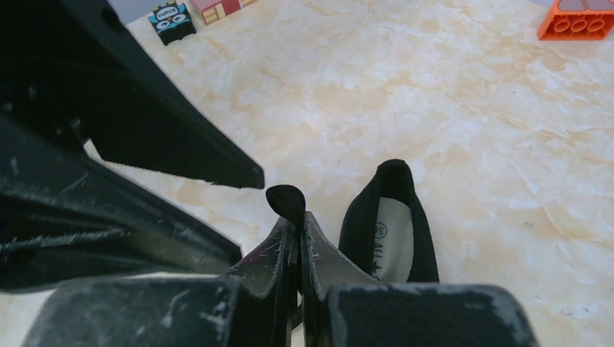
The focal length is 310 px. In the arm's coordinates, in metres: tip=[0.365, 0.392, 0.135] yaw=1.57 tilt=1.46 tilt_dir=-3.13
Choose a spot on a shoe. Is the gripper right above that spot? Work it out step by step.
Shoe: pixel (384, 241)
Where the gripper would land: (316, 283)
Gap right in the image ≈ 0.049 m
Gap up in the image ≈ 0.014 m
Image right, in the arm's axes = (cos(yaw), sin(yaw)) = (cos(1.57), sin(1.57)) = (0.001, 1.000)
Image up, in the arm's axes = (-sin(yaw), cos(yaw)) = (-1.000, 0.001)
Move = gap right × image right + gap up × image up = 0.049 × (0.001, 1.000) + 0.014 × (-1.000, 0.001) = (-0.014, 0.049) m
New position = tip + move = (0.365, 0.392) + (-0.014, 0.049) = (0.351, 0.441) m
Distance to move = √((-0.014)² + 0.049²) = 0.051 m
Lined up (within 0.02 m)? 0.051 ≥ 0.02, so no
